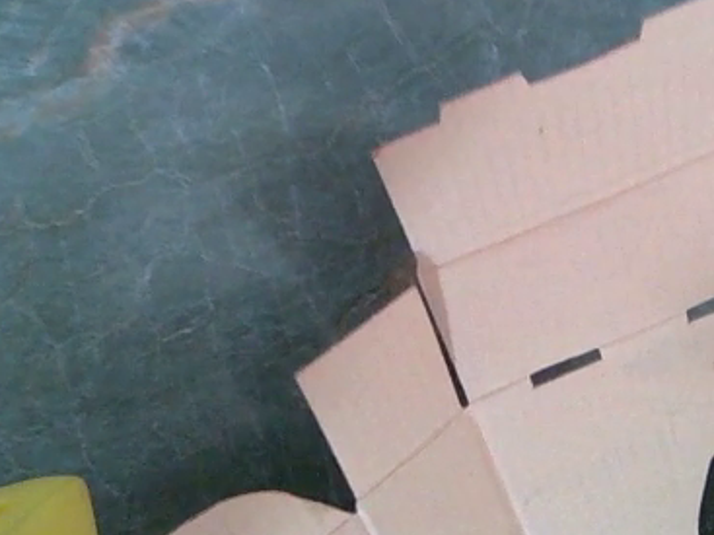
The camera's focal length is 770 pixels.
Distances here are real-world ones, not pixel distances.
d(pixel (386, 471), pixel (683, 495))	105mm
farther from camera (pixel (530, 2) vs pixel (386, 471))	pixel (530, 2)
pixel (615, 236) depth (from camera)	184mm
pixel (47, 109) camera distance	208mm
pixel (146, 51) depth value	216mm
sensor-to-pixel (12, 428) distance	209mm
